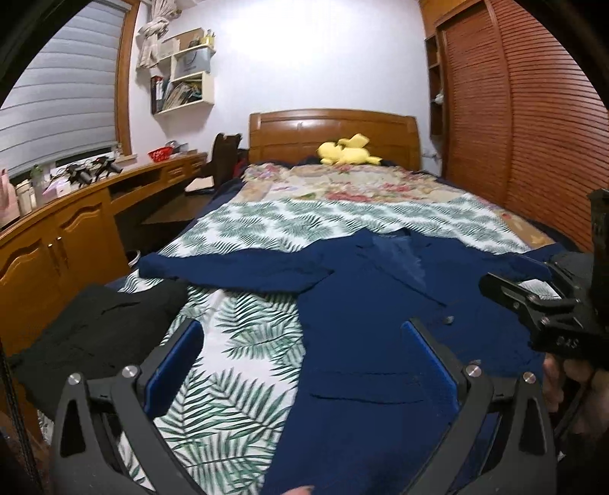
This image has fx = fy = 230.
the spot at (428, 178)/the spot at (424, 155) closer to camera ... the spot at (428, 178)
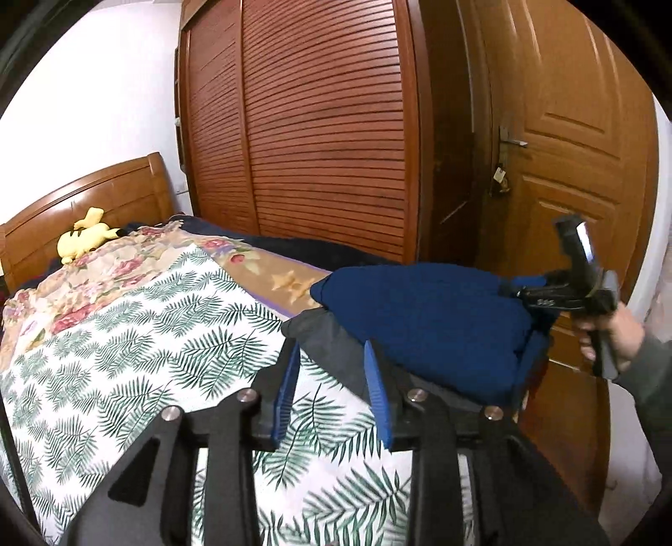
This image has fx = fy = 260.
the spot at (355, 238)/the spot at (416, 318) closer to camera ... the spot at (416, 318)
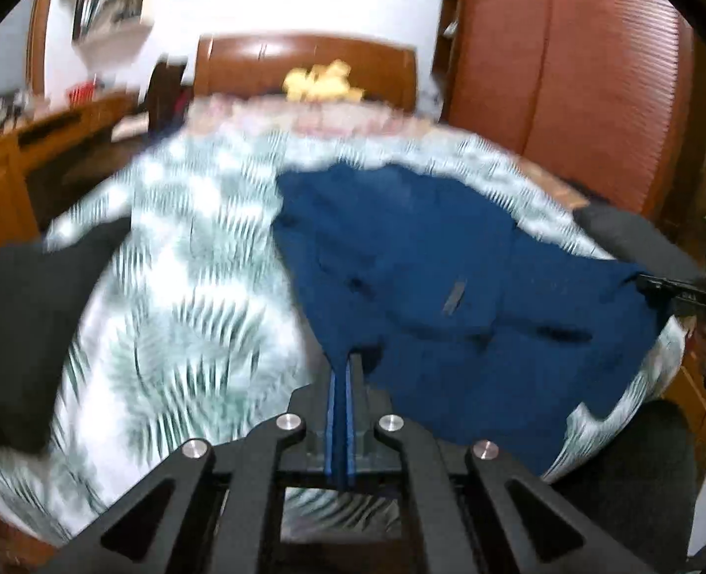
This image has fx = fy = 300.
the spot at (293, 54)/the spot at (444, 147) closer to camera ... the spot at (444, 147)
